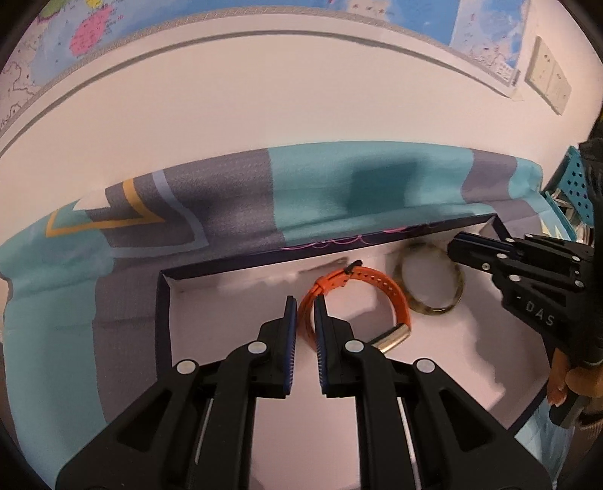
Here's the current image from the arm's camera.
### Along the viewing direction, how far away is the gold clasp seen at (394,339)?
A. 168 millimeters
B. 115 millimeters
B

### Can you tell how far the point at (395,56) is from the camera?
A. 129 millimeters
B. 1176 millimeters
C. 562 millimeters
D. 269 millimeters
A

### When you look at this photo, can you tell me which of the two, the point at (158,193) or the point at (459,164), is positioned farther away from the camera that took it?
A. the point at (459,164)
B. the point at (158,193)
A

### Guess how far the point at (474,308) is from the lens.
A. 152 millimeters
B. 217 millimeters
A

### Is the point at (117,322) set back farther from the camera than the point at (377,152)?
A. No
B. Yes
A

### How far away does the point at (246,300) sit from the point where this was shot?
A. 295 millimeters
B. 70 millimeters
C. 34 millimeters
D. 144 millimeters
D

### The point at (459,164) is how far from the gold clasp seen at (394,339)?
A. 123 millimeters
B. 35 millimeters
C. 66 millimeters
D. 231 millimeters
D

